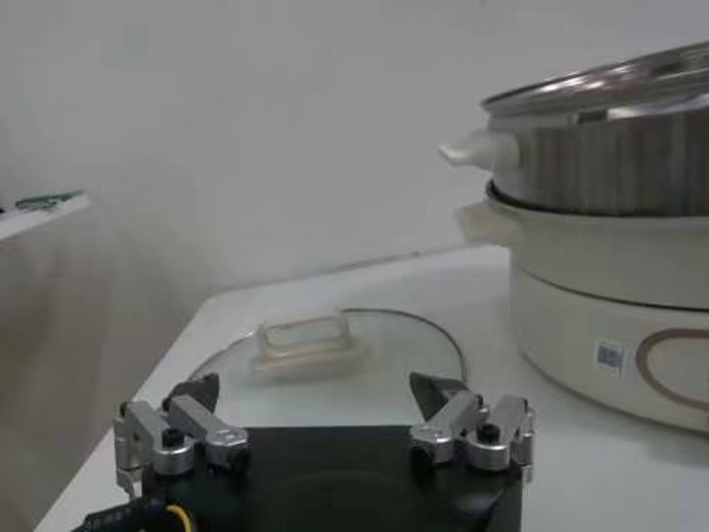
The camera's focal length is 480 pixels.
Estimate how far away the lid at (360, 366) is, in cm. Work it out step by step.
Real size ~ 28.3 cm
Edges: (198, 370), (463, 365)
Size in pixels = sqrt((463 - 198)**2 + (370 - 365)**2) = 265 px
Distance = focal length * real size / size in pixels = 480 * 28.3 / 265 = 51.3 cm
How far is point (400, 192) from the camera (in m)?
0.698
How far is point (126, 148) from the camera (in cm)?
74.5
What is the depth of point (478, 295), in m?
0.554
